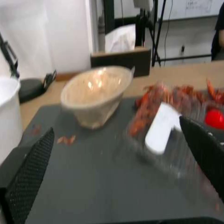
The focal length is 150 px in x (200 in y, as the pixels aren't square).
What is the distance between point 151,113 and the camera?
32.9 cm

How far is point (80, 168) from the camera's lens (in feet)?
0.85

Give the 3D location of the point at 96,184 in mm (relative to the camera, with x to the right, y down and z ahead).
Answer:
(-25, 86, 234)

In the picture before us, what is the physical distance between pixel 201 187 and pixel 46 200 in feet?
0.74

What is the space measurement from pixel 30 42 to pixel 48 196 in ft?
1.86

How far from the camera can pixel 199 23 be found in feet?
8.14

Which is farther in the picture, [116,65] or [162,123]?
[116,65]

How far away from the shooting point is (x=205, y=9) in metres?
2.27

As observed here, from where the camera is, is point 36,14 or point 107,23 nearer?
point 36,14

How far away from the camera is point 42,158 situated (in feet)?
0.32

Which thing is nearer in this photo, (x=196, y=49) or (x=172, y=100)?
(x=172, y=100)

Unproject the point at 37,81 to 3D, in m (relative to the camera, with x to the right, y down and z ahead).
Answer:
(-0.281, -0.086, 0.552)

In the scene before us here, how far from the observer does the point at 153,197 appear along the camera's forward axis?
21.5cm

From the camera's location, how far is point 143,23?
2013mm

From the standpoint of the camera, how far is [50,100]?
1.592 ft

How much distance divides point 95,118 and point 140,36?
6.550ft

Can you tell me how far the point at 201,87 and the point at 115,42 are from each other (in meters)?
0.33

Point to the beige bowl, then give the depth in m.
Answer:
(97,90), 0.418 m
